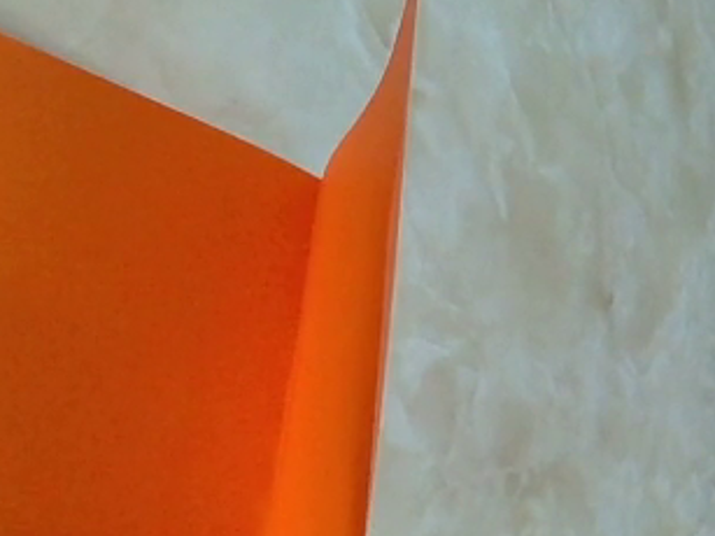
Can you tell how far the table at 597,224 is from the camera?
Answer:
32.9 cm
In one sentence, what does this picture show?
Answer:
It shows a close-up of a folded, paper-like orange object on a pale marbled surface.
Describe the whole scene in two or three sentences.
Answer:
A bright orange object with a smooth, paper-like look fills the left side of the view, with a sharp crease and an upright, curved flap along its right side. It rests on a pale, marble-patterned surface with soft cream and grey mottling. Nothing else is clearly in view.
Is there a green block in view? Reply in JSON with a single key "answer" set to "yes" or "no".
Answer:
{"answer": "no"}
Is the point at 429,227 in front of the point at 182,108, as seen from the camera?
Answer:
nope
